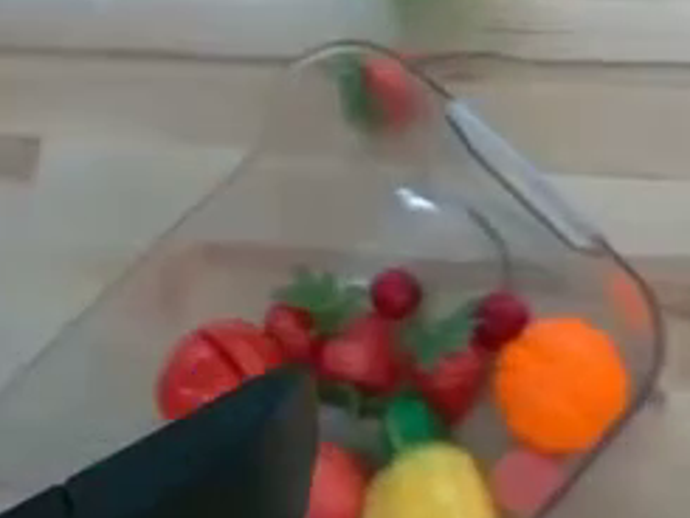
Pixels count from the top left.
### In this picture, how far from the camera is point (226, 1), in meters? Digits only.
0.485

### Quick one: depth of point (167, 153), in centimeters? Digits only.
47.2

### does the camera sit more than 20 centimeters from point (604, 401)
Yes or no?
Yes.

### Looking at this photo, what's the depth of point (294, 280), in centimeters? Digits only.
42.8

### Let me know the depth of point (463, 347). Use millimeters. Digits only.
359

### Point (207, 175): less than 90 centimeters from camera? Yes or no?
Yes.

